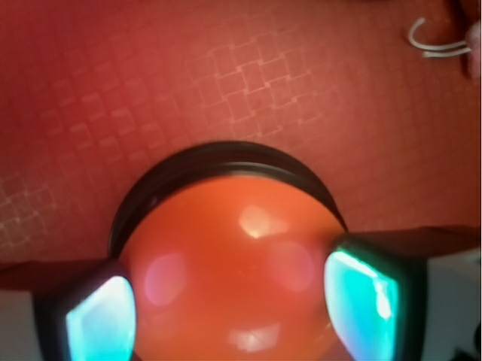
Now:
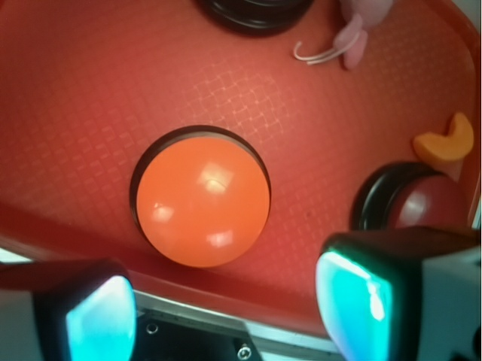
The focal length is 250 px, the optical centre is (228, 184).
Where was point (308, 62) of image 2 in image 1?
[425, 53]
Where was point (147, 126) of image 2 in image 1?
[148, 132]
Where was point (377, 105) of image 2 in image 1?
out of view
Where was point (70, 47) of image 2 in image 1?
out of view
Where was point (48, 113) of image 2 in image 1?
out of view
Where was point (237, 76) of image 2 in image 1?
[314, 58]
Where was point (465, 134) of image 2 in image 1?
out of view
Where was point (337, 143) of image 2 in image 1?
[443, 186]
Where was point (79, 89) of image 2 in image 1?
[37, 56]
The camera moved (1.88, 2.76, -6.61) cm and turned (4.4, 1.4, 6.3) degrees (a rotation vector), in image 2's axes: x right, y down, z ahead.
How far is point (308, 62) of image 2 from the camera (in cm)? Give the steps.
Same point in image 1: (425, 53)
Lens distortion: too large to triangulate
Depth ≈ 16.6 cm
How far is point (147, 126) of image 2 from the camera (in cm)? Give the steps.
Same point in image 1: (148, 132)
Lens distortion: small
Corrected for the turn = (148, 132) rotated by (-4.4, -1.4, -6.3) degrees = (138, 161)
Disparity in y = 161 - 126 = 35 px
Pixels from centre = 161 - 184 = -23 px
Depth = (focal length × move down - pixels from centre × move ahead) / disparity = (250 × 2.76 - (-23) × (-6.61)) / 35 = (690 - 152.03) / 35 = 537.97 / 35 = 15.4 cm
